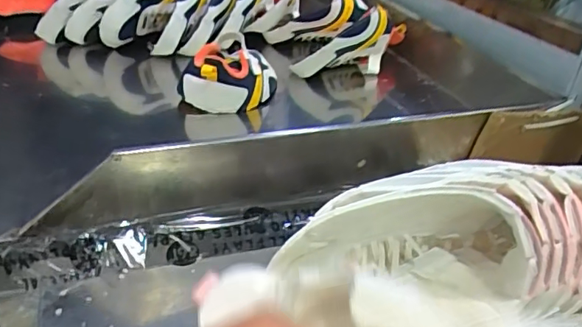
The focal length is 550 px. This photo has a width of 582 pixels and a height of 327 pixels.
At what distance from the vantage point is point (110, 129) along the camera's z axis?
793 millimetres

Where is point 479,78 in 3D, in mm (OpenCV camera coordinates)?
(409, -184, 1183)

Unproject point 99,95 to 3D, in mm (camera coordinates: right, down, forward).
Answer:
(-383, -137, 1094)

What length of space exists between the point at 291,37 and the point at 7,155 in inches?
26.53

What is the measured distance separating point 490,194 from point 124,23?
815 mm

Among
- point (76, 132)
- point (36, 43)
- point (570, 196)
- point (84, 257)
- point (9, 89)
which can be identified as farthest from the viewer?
point (36, 43)

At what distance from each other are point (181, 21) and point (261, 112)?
271mm

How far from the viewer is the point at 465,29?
1.128 m

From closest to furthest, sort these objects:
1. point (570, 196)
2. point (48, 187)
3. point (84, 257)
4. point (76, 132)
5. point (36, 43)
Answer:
point (570, 196)
point (84, 257)
point (48, 187)
point (76, 132)
point (36, 43)

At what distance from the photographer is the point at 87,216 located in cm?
57.3

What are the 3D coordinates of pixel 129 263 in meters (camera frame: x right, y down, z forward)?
(-0.171, 0.106, 0.577)

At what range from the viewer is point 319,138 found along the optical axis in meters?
0.629

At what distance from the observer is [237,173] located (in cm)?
62.2

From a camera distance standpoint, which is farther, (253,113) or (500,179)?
(253,113)

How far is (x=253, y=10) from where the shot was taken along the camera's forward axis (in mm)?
1188

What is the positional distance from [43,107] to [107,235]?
38.7 centimetres

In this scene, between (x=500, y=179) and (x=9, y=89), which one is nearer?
(x=500, y=179)

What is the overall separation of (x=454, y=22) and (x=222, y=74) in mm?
571

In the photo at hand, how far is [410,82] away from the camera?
1075 mm

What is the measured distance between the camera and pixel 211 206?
0.621 metres

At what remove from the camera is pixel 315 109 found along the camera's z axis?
104.2 centimetres

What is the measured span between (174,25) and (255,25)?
19.3cm

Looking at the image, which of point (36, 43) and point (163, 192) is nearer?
point (163, 192)
